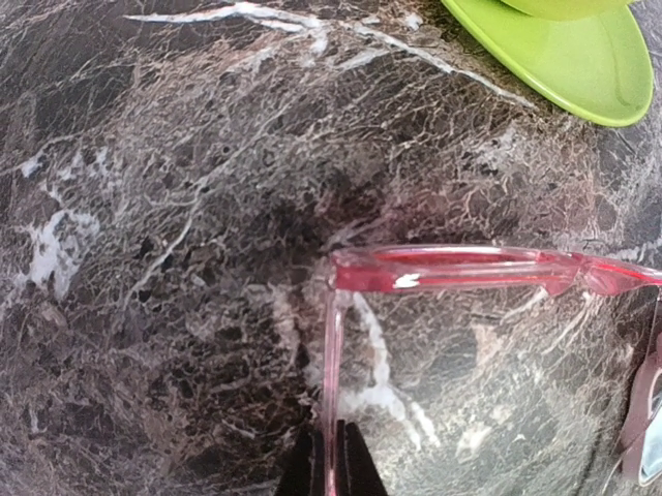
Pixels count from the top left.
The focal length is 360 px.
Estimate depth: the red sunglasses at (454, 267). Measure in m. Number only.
0.111
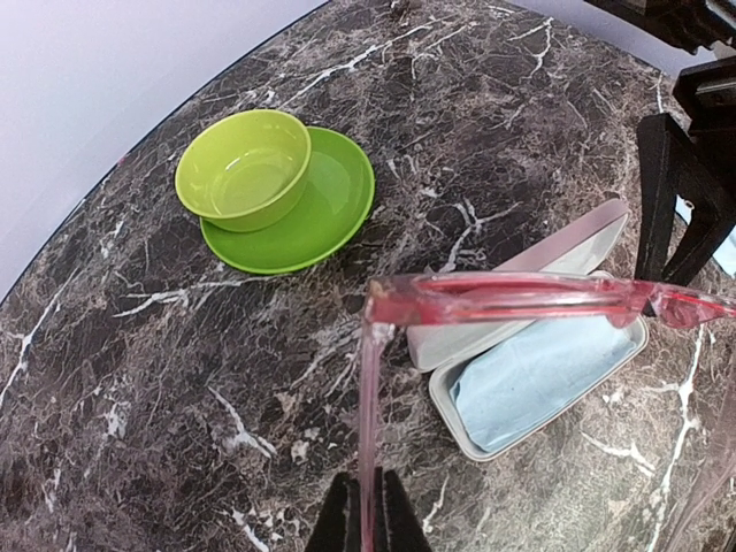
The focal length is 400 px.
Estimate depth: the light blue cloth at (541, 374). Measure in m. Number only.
0.244
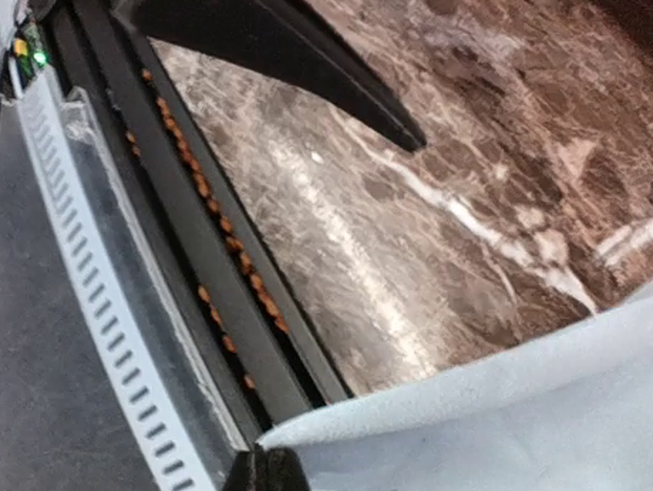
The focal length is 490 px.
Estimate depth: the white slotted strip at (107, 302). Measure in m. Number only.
0.255
